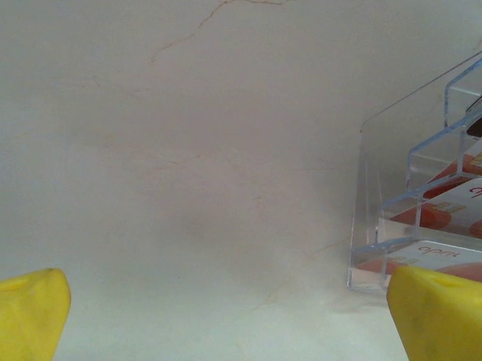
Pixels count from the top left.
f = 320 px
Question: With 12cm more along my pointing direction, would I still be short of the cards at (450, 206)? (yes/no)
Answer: No.

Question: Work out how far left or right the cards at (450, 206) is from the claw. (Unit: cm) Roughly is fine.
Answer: 10cm right.

